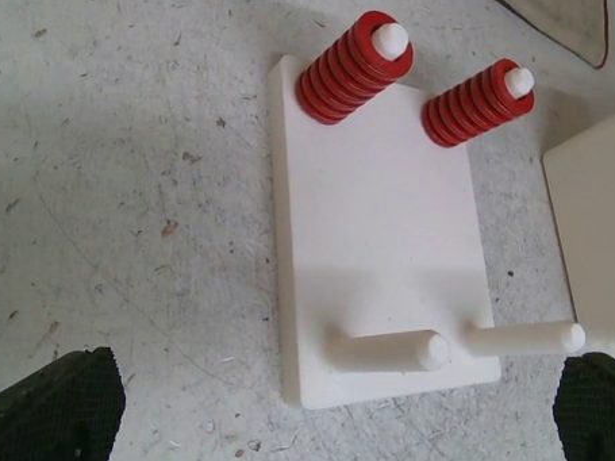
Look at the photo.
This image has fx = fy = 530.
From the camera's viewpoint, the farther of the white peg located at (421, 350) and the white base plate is the white base plate.
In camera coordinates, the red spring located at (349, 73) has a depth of 22 centimeters.
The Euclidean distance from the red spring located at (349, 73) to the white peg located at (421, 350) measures 11 centimeters.
